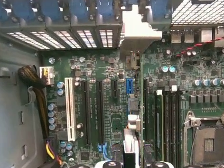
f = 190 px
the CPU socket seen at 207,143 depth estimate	10.3 inches
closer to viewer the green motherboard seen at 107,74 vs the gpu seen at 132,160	the gpu
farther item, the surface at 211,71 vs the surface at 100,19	the surface at 211,71
